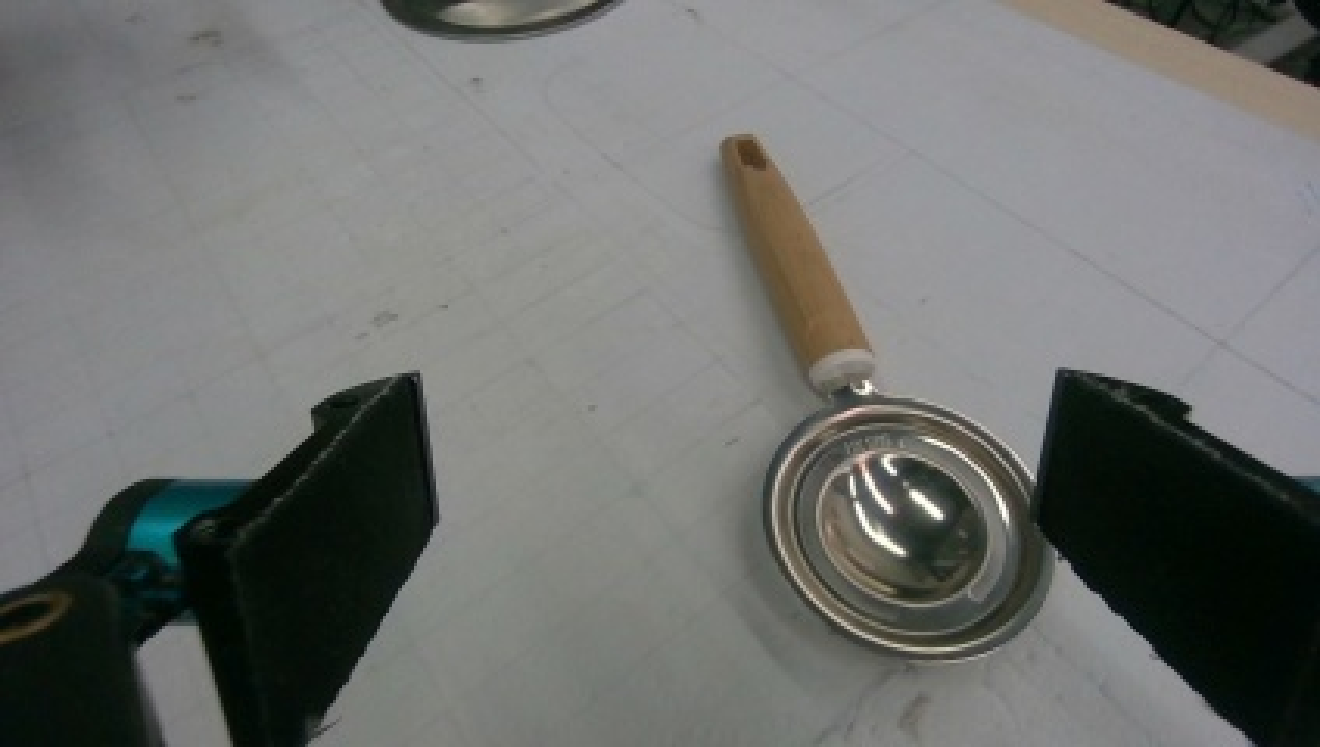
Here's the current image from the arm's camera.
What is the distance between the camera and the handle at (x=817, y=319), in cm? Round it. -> 20cm.
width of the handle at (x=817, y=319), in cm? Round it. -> 2cm.
